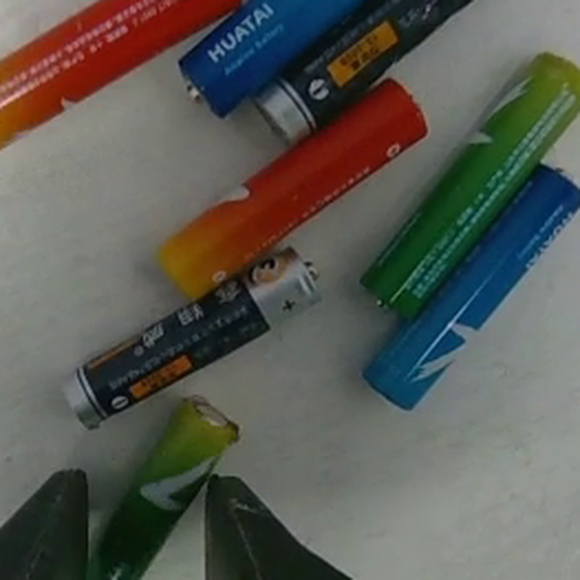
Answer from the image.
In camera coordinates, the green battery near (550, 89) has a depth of 4.8 in.
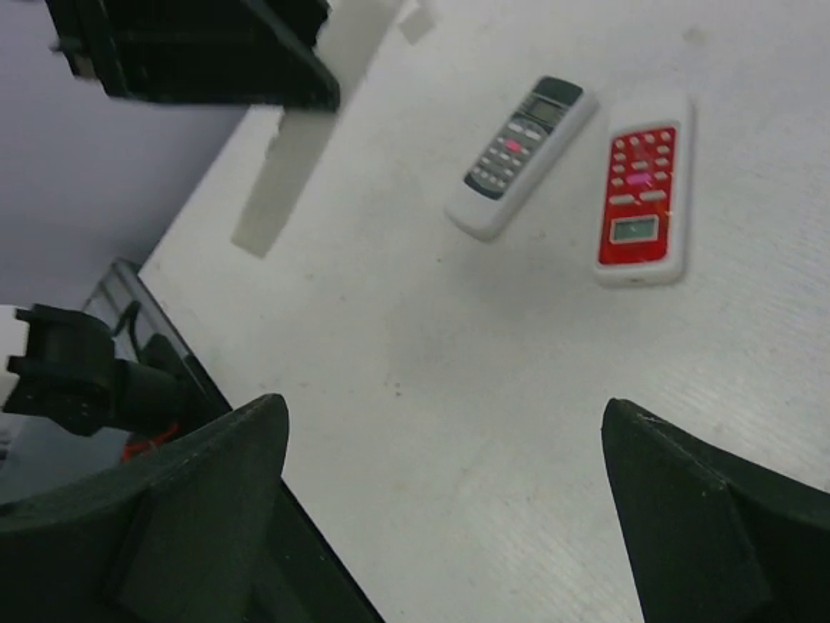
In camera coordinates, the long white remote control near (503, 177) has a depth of 16.1 in.
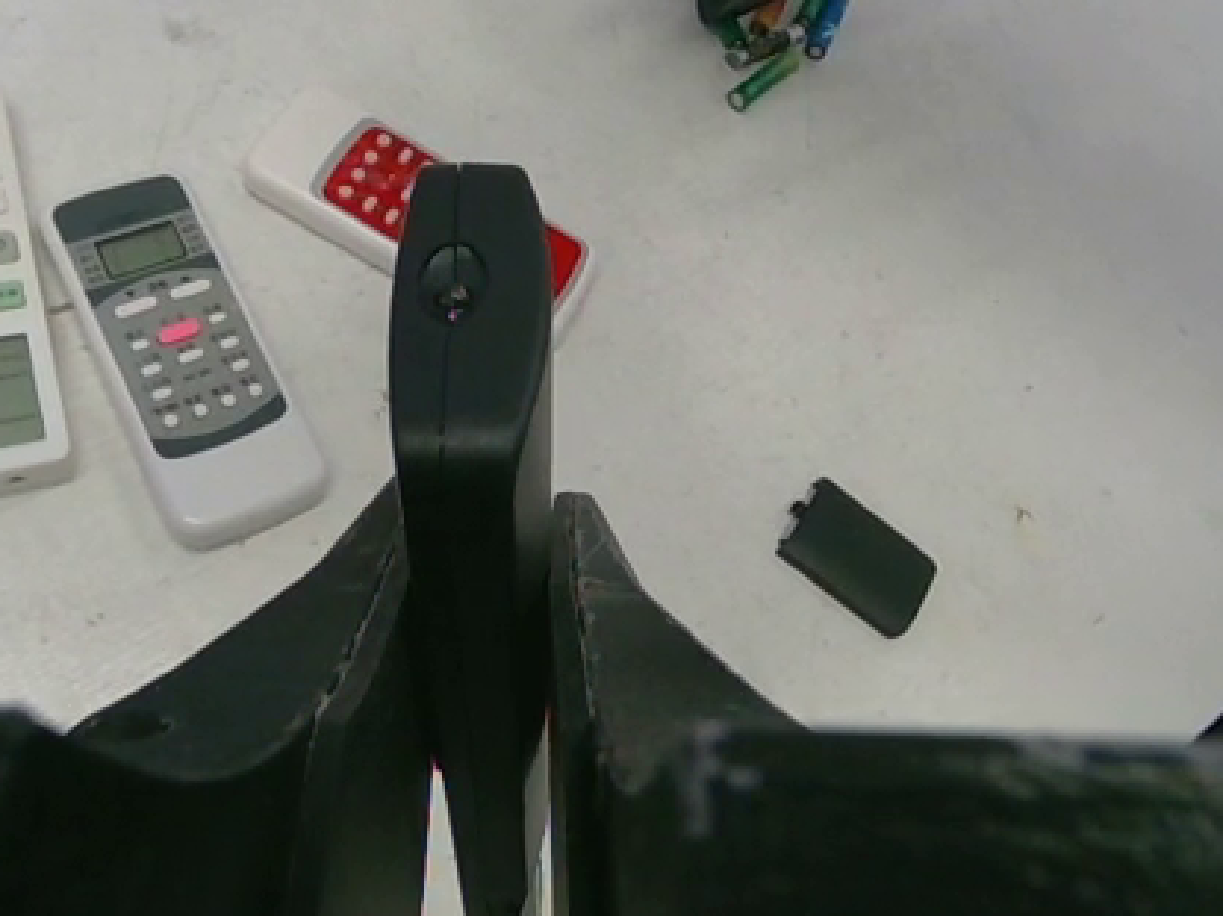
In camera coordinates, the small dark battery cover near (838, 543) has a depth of 17.1 in.
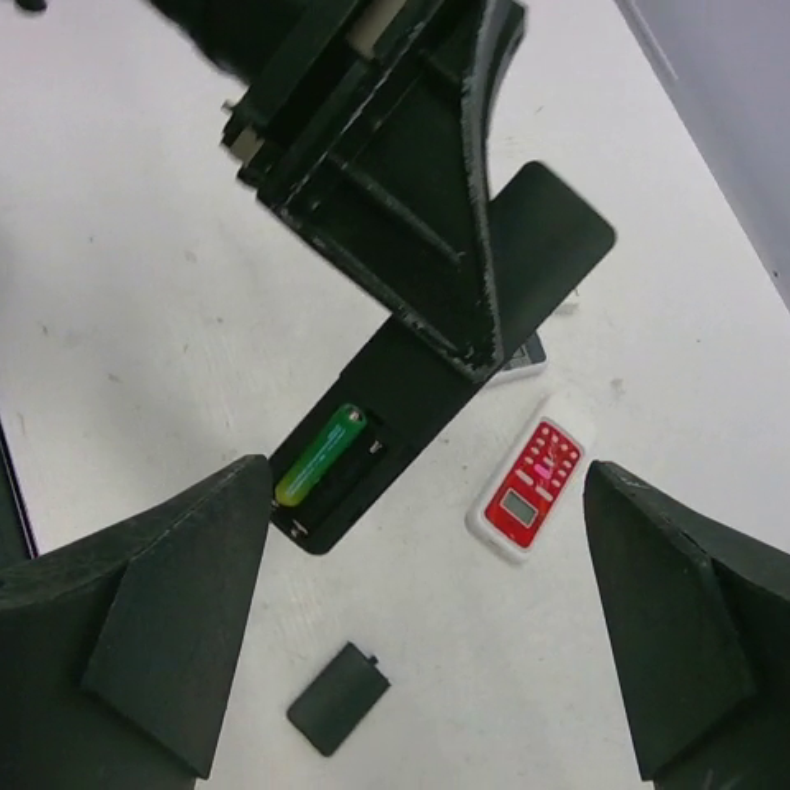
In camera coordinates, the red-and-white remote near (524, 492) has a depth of 18.6 in.
